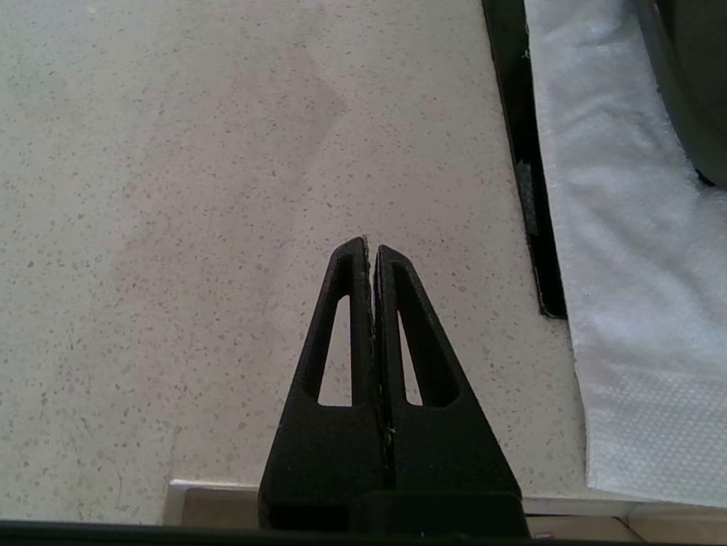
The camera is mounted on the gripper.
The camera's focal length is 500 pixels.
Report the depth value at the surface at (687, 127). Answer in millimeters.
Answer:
332
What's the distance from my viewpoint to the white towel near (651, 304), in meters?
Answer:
0.320
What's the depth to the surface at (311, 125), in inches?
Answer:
14.9
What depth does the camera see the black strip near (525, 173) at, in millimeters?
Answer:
365
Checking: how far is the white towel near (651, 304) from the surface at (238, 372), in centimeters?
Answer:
25.4
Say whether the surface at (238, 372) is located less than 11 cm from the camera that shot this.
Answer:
No.
